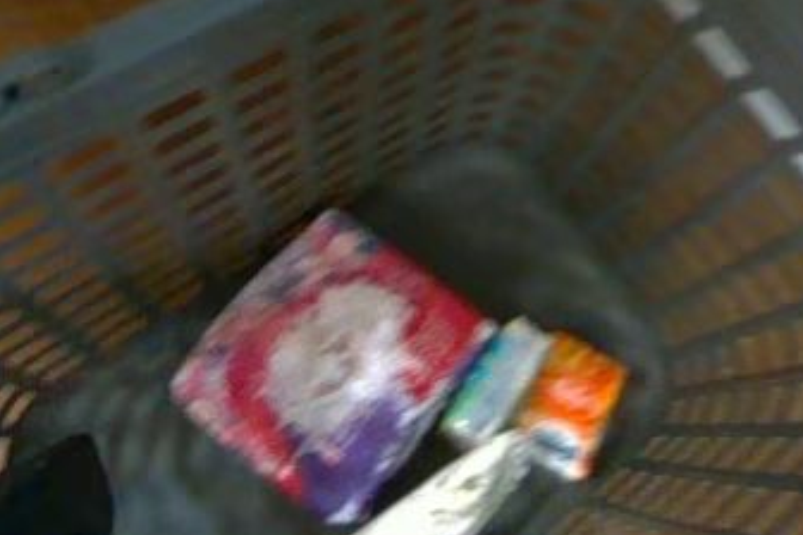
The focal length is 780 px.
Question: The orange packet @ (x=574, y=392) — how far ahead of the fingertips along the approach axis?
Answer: 29.7 centimeters.

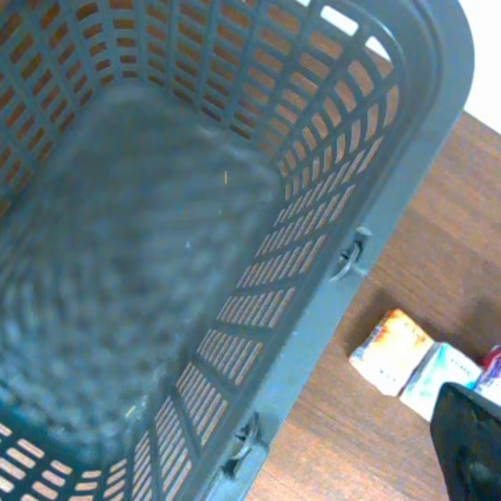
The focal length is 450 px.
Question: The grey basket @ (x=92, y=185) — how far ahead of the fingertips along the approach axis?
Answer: 38.2 centimeters.

